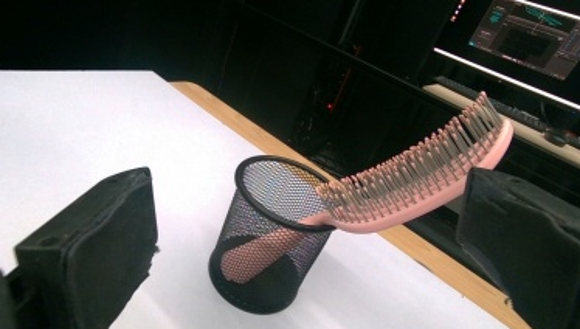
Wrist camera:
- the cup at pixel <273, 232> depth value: 23.0 centimetres
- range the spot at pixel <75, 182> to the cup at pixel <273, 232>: 21.3 centimetres
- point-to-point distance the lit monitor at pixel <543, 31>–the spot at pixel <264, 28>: 104.1 centimetres
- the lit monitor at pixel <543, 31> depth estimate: 125.8 centimetres
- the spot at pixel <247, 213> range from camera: 23.5 centimetres
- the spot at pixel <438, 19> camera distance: 143.8 centimetres
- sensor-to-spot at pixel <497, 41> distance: 133.8 centimetres
